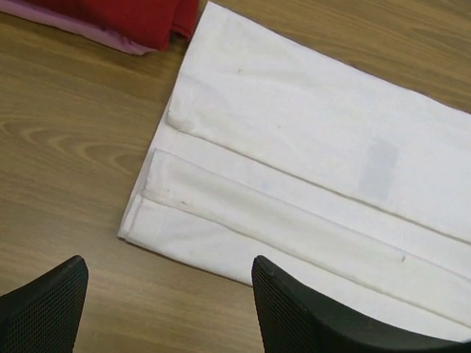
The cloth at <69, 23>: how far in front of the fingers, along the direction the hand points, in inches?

9.3

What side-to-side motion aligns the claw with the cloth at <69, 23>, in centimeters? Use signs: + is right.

-8.6

